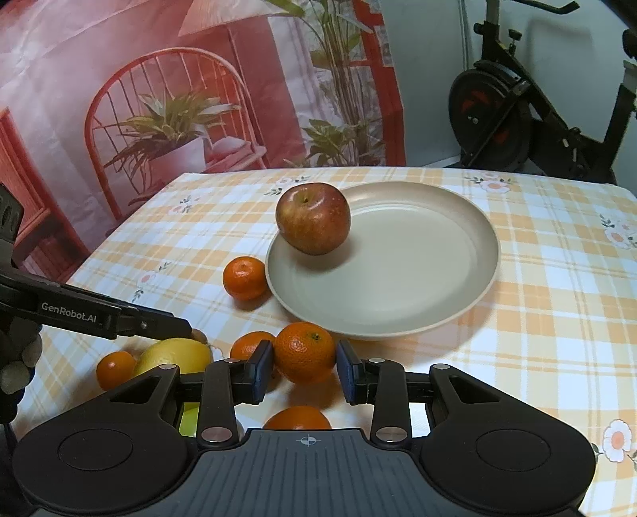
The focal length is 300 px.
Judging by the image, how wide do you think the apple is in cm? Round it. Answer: about 6 centimeters
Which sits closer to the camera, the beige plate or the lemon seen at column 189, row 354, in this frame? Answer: the lemon
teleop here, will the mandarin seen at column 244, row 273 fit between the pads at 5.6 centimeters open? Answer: yes
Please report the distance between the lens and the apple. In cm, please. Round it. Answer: about 24 centimeters
